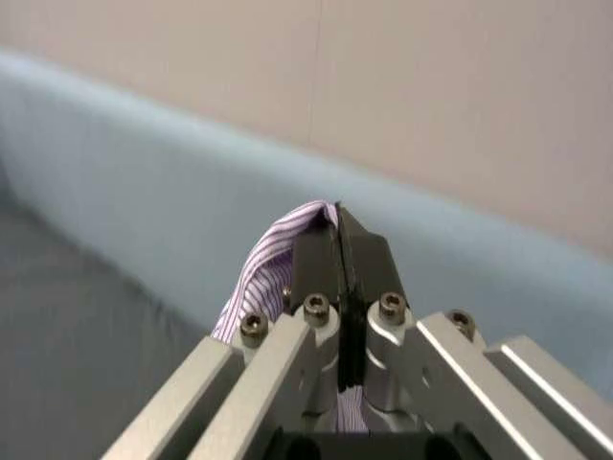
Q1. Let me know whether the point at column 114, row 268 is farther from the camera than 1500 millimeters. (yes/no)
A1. No.

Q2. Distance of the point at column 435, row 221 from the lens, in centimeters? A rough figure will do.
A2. It's 55 centimeters away.

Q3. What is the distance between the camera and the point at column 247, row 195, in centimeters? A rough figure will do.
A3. Its depth is about 68 centimeters.

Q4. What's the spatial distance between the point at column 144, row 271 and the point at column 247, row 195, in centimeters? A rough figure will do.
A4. My estimate is 44 centimeters.

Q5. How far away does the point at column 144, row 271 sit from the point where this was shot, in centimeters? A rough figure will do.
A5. The depth is 91 centimeters.

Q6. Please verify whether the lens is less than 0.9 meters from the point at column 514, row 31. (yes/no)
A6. Yes.

